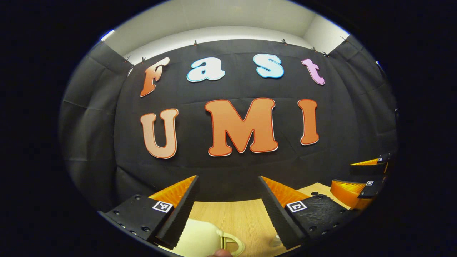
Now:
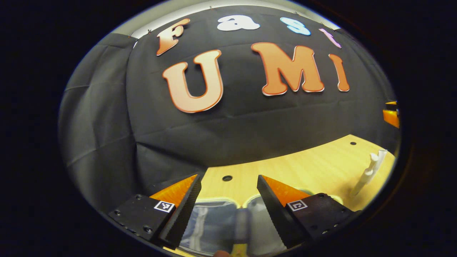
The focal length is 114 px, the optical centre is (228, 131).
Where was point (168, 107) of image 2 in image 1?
[142, 147]
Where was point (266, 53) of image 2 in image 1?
[216, 113]
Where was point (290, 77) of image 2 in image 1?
[237, 139]
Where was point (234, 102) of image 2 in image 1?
[186, 156]
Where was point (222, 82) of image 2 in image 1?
[177, 141]
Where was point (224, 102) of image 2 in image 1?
[179, 155]
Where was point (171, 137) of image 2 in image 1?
[141, 171]
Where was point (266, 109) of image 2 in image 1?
[212, 164]
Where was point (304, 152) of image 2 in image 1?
[251, 200]
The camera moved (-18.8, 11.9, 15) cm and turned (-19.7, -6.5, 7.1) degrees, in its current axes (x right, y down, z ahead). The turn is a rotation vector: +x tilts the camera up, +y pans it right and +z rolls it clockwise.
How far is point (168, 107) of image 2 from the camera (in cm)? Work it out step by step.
Match in image 1: (142, 147)
Lens distortion: too large to triangulate
Depth by eye: about 54.1 cm
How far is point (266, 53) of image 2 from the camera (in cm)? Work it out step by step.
Match in image 1: (216, 113)
Lens distortion: too large to triangulate
Depth by eye: about 39.1 cm
